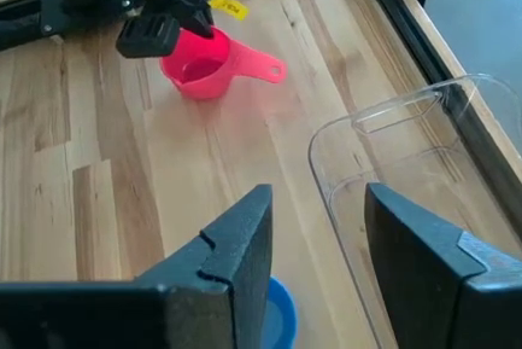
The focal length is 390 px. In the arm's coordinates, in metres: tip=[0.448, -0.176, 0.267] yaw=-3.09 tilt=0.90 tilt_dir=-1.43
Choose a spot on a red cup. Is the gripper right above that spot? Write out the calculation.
Red cup: pixel (204, 63)
Going straight down, the gripper lands at: (333, 312)
Error right in the image ≈ -0.135 m
Error up in the image ≈ 0.268 m
Image right, in the arm's axes = (cos(yaw), sin(yaw)) = (cos(-3.09), sin(-3.09)) = (-0.999, -0.052)
Image up, in the arm's axes = (-sin(yaw), cos(yaw)) = (0.052, -0.999)
Move = error right * image right + error up * image up = -0.135 * (-0.999, -0.052) + 0.268 * (0.052, -0.999) = (0.149, -0.261) m
New position = tip + move = (0.448, -0.176) + (0.149, -0.261) = (0.597, -0.437) m
Length of the move = sqrt(0.149^2 + (-0.261)^2) = 0.301 m
Lined up (within 0.02 m)? 0.301 >= 0.02, so no
